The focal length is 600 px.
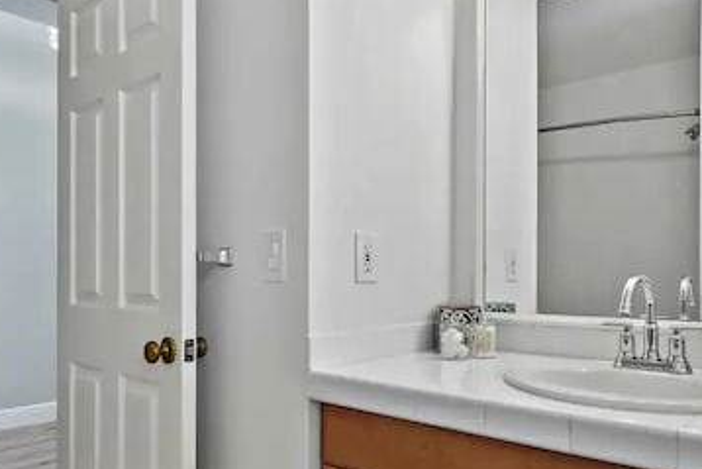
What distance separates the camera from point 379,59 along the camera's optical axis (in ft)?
5.21

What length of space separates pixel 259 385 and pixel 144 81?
0.83 m

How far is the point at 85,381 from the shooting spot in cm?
188

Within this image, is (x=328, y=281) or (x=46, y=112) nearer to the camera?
(x=328, y=281)

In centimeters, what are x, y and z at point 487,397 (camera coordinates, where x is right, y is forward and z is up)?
(24, 102, -28)

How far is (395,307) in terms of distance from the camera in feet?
5.23

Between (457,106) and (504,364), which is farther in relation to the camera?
(457,106)

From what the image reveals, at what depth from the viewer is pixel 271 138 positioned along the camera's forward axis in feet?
4.97

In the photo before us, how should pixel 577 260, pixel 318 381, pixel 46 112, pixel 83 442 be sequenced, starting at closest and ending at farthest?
1. pixel 318 381
2. pixel 577 260
3. pixel 83 442
4. pixel 46 112

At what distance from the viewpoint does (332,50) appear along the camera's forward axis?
1.47 metres

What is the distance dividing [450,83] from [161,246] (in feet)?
3.09

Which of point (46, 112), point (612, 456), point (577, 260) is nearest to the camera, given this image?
point (612, 456)

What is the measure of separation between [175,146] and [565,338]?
1.09m

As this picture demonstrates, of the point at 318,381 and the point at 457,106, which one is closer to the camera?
the point at 318,381

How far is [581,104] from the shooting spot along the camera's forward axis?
1.61 m

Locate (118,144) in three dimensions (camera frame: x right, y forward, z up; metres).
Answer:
(-0.63, 1.75, 0.24)

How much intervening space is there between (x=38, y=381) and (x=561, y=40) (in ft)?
13.9

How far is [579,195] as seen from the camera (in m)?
1.60

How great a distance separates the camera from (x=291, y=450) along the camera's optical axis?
1.39 m

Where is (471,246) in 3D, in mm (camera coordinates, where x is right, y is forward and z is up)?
(358, 1748, -36)

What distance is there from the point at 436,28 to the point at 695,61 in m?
0.71

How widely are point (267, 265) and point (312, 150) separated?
0.30 metres

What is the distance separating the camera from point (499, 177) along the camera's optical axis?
5.70 ft
